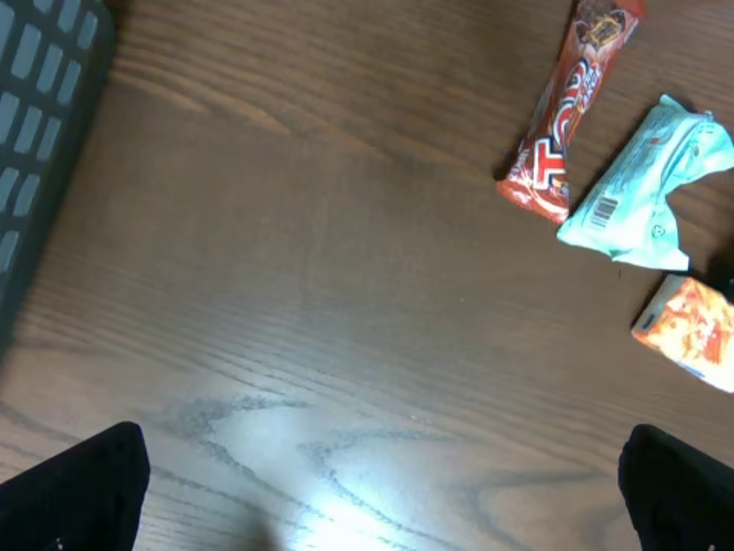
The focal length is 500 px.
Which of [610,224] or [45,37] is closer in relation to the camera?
[45,37]

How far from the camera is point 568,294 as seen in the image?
0.359 m

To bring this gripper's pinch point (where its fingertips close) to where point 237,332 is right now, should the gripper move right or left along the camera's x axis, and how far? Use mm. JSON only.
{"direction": "left", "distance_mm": 95}

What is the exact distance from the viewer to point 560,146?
330mm

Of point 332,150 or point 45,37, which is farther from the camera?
point 332,150

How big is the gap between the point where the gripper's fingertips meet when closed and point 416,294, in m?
0.268

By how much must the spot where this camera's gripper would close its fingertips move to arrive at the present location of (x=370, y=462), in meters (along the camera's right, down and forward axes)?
(0.001, 0.102, 0.266)

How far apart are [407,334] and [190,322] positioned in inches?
6.16

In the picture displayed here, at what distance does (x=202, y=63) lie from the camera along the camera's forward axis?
0.360 metres

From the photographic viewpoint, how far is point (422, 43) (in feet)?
1.180

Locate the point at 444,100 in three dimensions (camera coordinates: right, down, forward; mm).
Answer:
(56, -127, 360)

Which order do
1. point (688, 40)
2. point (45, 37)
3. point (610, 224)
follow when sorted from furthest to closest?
1. point (688, 40)
2. point (610, 224)
3. point (45, 37)

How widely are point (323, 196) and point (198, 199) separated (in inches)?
3.54

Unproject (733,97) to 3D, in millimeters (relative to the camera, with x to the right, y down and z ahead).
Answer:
(274, -133, 359)

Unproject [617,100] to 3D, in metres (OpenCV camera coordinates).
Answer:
(0.185, -0.129, 0.359)

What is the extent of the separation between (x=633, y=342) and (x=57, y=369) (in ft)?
1.379

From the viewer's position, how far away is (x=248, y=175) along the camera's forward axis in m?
0.360

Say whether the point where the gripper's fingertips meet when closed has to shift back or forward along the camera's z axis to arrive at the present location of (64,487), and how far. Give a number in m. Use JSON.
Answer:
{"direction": "back", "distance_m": 0.021}

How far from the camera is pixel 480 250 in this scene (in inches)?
14.16

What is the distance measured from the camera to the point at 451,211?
0.360 meters

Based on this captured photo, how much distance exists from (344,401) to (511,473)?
13.4cm

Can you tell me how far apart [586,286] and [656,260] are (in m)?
0.050

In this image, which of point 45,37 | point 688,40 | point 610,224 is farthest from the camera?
point 688,40

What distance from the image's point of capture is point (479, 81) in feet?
1.180

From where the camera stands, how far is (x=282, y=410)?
361 mm

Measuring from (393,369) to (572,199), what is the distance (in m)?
0.181
